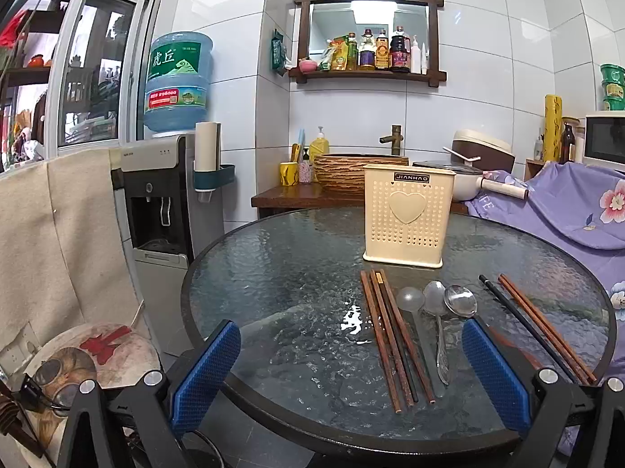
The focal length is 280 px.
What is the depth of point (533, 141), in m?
1.222
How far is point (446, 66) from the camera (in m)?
1.155
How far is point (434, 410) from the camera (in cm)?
18.4
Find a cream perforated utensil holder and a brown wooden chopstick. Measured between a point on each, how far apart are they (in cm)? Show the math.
Cream perforated utensil holder: pixel (406, 200), depth ≈ 41.5 cm
Brown wooden chopstick: pixel (364, 275), depth ≈ 40.1 cm
Offset in the image plane ≈ 13.0 cm
Depth offset = 41.5 − 40.1 = 1.4 cm
Straight-line distance = √(offset in the image plane² + depth offset²) = √(13.0² + 1.4²) = 13.1 cm
